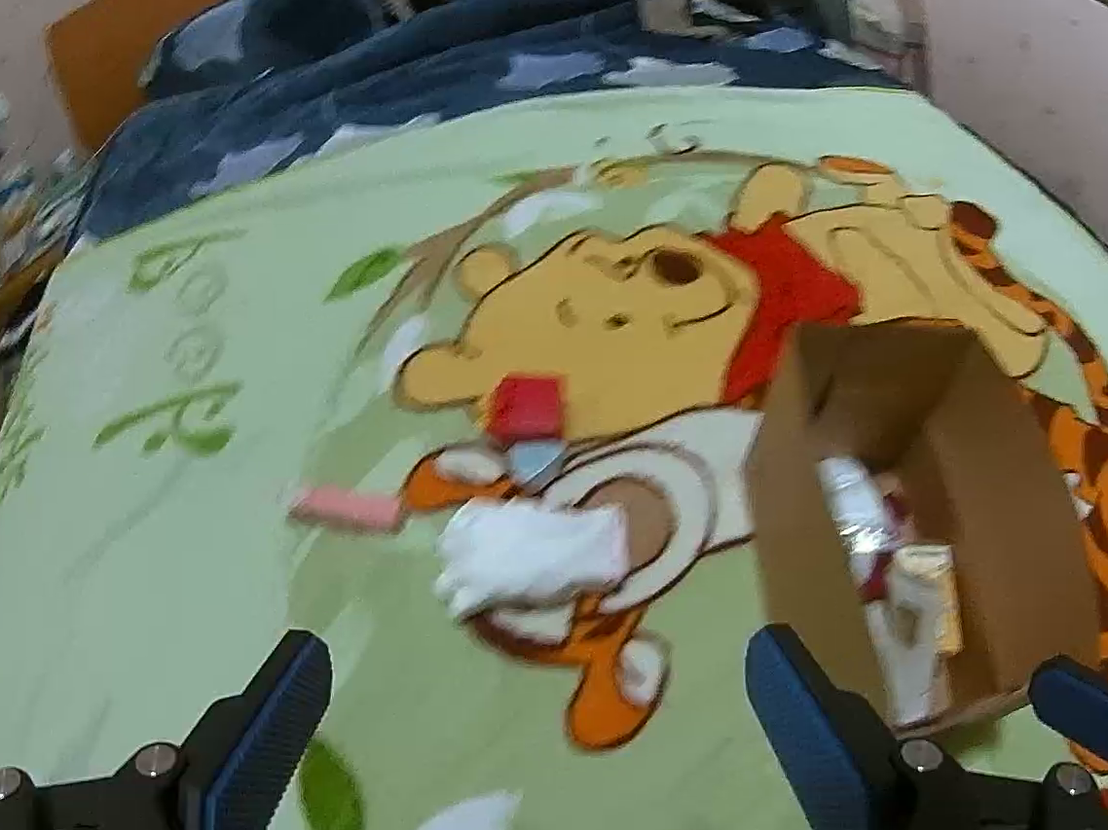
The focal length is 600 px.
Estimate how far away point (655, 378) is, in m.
0.50
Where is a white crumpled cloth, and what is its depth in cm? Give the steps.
Position in the image: (528, 552)
Endpoints: (441, 561), (629, 555)
Size in pixels = sqrt((629 - 441)^2 + (561 - 555)^2) = 188 px
Real size: about 13.0 cm
Distance from the camera = focal length * real size / size in pixels = 600 * 13.0 / 188 = 41.5 cm
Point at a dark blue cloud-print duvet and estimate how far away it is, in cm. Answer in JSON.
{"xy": [411, 83], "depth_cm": 92.1}
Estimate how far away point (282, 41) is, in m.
1.10
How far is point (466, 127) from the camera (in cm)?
77.3
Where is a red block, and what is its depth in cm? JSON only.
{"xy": [528, 404], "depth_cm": 46.3}
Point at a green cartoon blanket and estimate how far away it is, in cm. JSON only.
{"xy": [167, 560], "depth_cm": 44.6}
